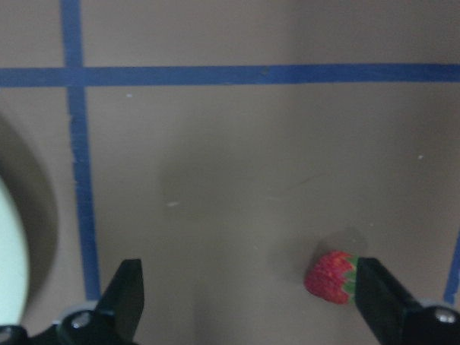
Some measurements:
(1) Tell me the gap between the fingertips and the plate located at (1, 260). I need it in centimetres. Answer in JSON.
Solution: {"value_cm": 13.7}
